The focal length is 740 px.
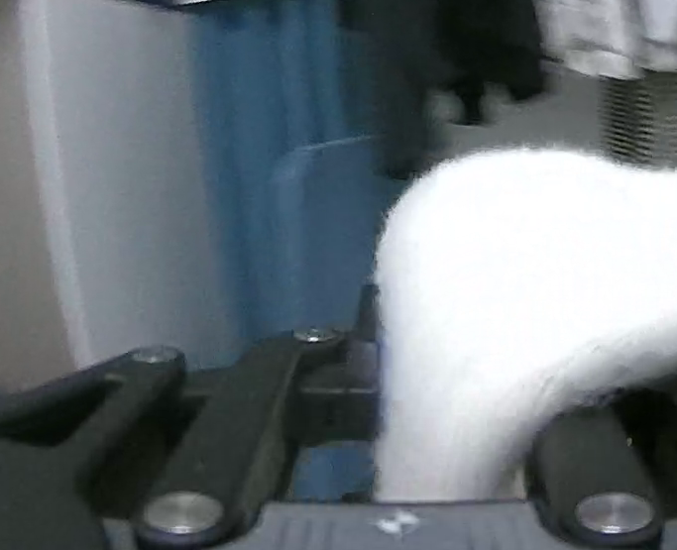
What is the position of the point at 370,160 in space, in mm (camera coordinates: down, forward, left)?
(-227, 1438, -62)

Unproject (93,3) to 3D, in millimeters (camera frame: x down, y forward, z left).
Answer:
(-562, 1444, 539)

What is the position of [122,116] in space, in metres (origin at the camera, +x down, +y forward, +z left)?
(-0.342, 1.581, 0.491)

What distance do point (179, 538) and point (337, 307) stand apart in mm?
1372

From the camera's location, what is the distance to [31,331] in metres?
1.370

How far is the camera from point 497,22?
1.071 meters

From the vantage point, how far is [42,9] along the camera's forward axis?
1248 millimetres

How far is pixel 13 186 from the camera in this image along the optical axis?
1.305 meters

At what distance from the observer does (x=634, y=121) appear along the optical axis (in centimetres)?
154.6

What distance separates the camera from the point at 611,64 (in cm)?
130.9

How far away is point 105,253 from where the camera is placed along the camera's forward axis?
1.478 m

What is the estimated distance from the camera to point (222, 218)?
6.960 ft

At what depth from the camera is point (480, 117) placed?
49.85 inches
